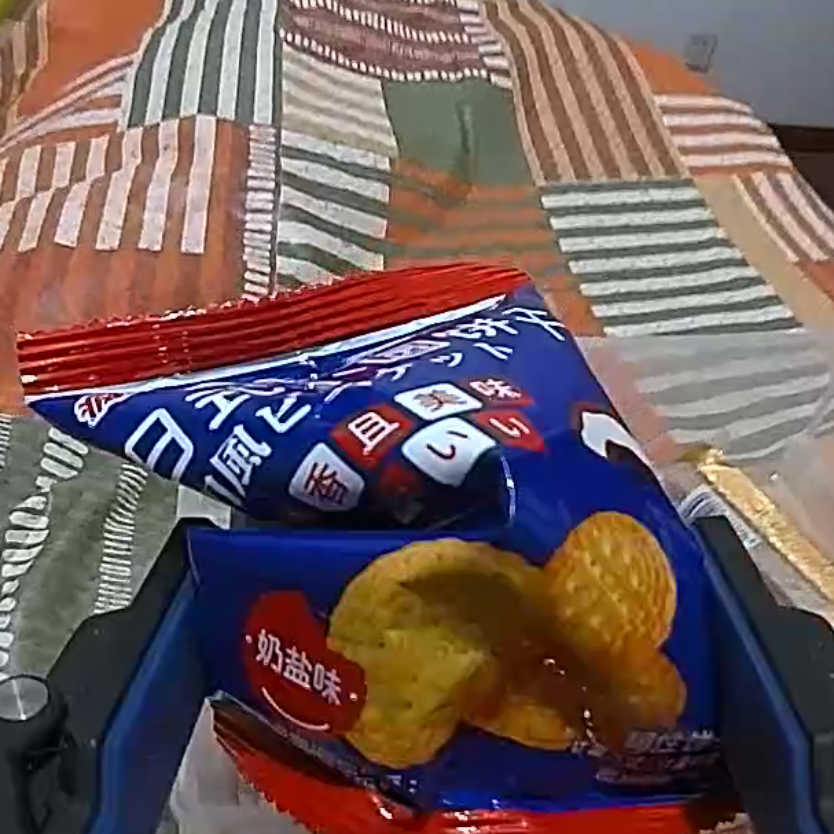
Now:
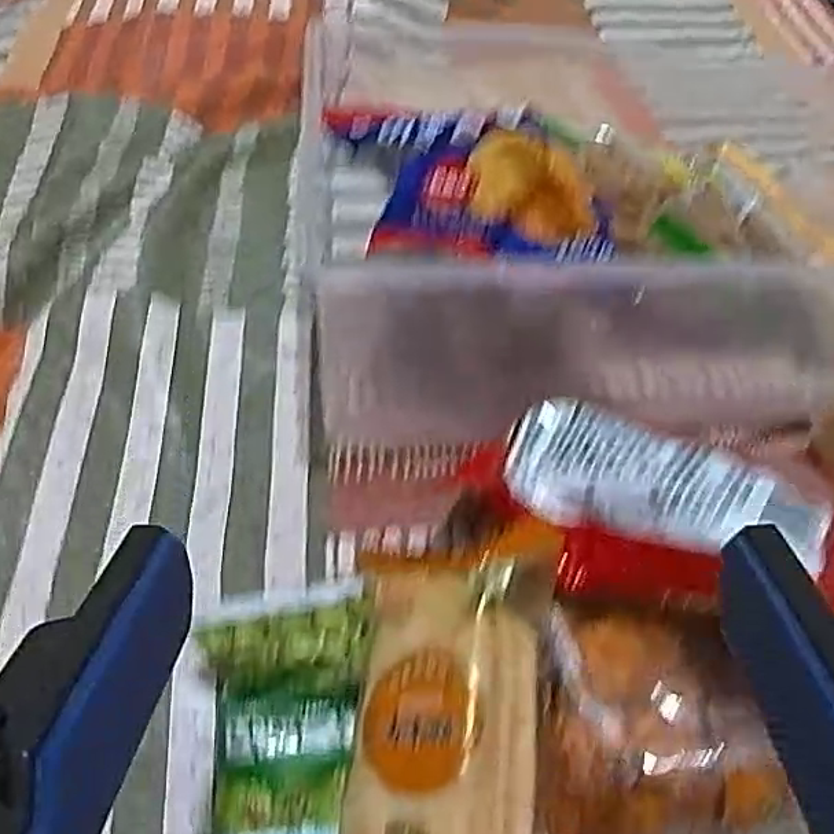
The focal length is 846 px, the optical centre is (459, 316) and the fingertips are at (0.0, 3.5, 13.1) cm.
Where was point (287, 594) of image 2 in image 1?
out of view
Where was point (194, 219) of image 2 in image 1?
[74, 588]
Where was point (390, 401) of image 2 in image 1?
out of view
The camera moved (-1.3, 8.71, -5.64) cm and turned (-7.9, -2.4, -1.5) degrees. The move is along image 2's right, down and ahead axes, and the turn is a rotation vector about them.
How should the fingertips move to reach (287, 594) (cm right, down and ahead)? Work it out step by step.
Same point in image 1: out of view, so can't triangulate
Estimated depth ≈ 19.7 cm
Right of the camera ≈ -4.2 cm
Down from the camera ≈ 6.8 cm
From the fingertips = (right, down, depth) − fingertips = (-4.2, 6.8, 19.7) − (0.0, 3.5, 13.1) = (-4.2, 3.3, 6.6) cm
Would the fingertips close on that exact spot? no
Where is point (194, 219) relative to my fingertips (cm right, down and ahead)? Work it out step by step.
Same point in image 1: (74, 588)
Lens distortion: too large to triangulate
Estimated depth ≈ 31.3 cm
Right of the camera ≈ -10.2 cm
Down from the camera ≈ -3.8 cm
From the fingertips = (right, down, depth) − fingertips = (-10.2, -3.8, 31.3) − (0.0, 3.5, 13.1) = (-10.2, -7.3, 18.2) cm
Would the fingertips close on that exact spot? no
